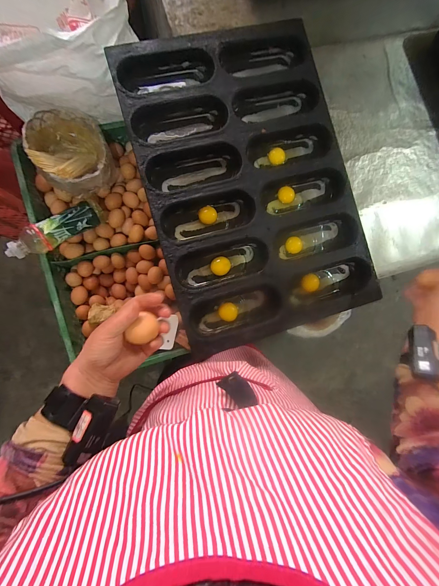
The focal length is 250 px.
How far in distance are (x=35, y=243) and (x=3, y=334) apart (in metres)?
0.77

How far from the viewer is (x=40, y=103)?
62.9 cm

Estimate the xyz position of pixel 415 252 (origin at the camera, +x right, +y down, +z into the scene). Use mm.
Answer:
(453, -95, 567)

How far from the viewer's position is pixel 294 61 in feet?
1.73

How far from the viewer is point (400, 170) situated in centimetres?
57.3

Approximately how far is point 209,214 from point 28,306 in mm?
1125

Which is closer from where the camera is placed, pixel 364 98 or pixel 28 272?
pixel 364 98

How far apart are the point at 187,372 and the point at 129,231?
45.9 cm

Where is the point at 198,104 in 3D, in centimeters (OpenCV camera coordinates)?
(-4.1, -37.2, 49.3)

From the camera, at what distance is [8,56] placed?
1.664ft

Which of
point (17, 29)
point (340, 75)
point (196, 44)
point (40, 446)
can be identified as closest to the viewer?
point (40, 446)

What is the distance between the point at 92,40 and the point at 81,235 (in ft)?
1.42

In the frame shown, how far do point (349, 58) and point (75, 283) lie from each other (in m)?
0.88

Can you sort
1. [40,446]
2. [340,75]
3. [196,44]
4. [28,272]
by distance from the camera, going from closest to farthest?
[40,446], [196,44], [340,75], [28,272]

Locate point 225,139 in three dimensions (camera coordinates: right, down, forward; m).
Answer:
(0.013, -0.295, 0.478)

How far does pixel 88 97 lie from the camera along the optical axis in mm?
608

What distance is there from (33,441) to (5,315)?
3.672 ft

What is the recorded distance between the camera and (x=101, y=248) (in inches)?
28.93

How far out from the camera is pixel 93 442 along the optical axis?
0.28 meters

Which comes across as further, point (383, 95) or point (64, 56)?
point (383, 95)

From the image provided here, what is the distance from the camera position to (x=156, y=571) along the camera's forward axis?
0.15m

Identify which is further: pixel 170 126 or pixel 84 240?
pixel 84 240

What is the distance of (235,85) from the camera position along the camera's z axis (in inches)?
19.30
